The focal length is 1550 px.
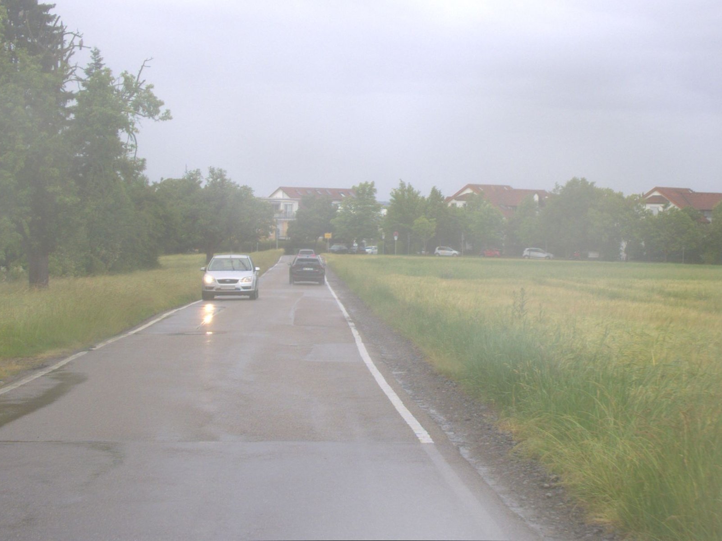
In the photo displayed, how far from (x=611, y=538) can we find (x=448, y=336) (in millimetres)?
16055

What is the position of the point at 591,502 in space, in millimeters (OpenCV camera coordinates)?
(1419, 1414, 9498)

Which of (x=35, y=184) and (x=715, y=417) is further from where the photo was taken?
(x=35, y=184)

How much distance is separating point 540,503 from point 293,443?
3.16 metres

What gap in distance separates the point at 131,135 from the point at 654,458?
1481 inches

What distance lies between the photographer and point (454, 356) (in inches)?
840

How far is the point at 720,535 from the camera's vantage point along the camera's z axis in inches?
289

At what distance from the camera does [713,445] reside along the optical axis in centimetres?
803

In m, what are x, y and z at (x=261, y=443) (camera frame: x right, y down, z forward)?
(-0.82, 1.41, 12.68)

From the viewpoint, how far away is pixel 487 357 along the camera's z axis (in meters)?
16.7

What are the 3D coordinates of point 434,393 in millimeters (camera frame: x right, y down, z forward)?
(819, 1359, 17140)

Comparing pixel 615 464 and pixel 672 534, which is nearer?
pixel 672 534

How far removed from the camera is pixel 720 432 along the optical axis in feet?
28.2

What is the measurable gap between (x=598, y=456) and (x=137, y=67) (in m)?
37.4

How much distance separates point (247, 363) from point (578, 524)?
12.5m

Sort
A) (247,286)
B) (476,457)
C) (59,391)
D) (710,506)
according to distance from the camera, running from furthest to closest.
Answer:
(247,286), (59,391), (476,457), (710,506)

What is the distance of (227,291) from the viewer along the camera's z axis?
50991mm

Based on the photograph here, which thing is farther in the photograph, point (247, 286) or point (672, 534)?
point (247, 286)

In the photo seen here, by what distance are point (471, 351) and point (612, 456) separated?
10.6m

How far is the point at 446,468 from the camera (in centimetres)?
1144

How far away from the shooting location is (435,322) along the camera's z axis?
88.3ft

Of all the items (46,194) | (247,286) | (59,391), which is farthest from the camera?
(247,286)

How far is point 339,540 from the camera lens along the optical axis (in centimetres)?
867
